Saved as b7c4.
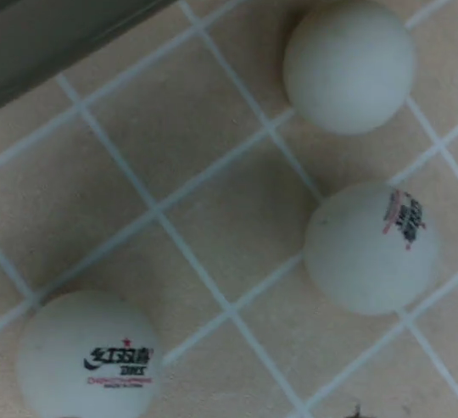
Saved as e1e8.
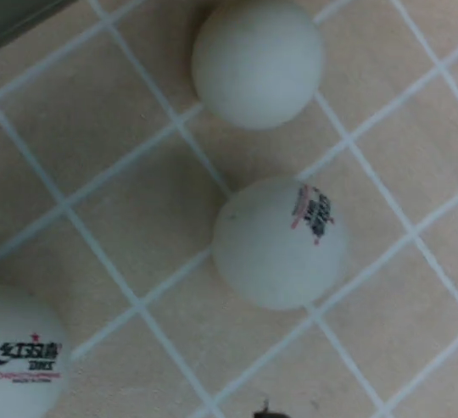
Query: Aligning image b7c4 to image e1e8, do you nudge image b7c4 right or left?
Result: left
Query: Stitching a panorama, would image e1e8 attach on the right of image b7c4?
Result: yes
